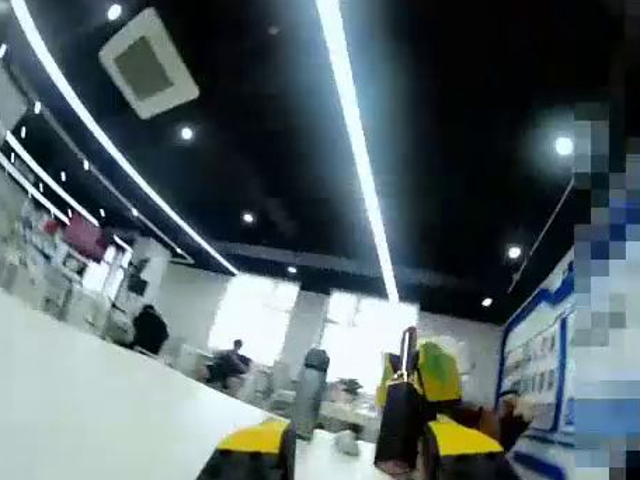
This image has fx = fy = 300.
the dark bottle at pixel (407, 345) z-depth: 0.5 feet.
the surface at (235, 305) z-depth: 18.0 feet.
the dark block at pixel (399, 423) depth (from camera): 0.3 feet.
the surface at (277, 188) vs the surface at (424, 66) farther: The surface at (277, 188).
